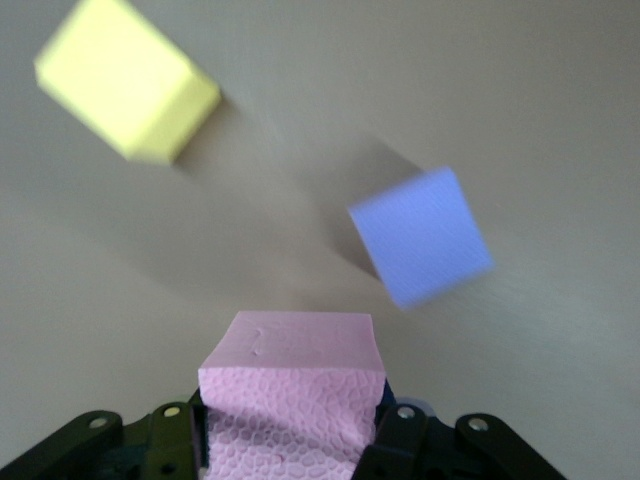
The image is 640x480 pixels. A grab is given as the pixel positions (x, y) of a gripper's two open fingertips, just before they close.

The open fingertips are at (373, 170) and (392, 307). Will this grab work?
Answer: Yes

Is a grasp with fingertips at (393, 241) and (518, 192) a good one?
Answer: No

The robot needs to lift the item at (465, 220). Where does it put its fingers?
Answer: [[352, 259], [470, 203]]

